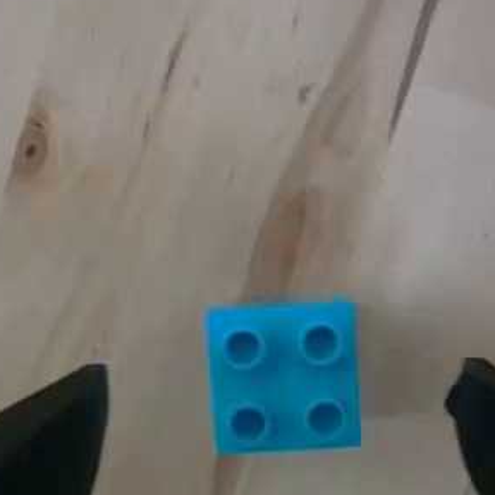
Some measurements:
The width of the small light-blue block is 3 centimetres.
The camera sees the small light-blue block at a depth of 12 centimetres.
